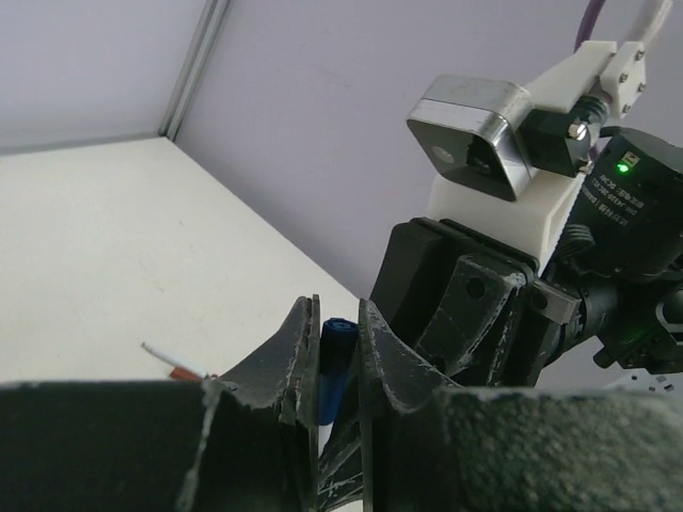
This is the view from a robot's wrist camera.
The actual distance between the spot at (326, 115) and the spot at (158, 305) is close to 429 mm.
The range from the camera to the spot at (326, 115) is 739 mm.
The distance between the lens and the spot at (45, 144) is 633 mm.
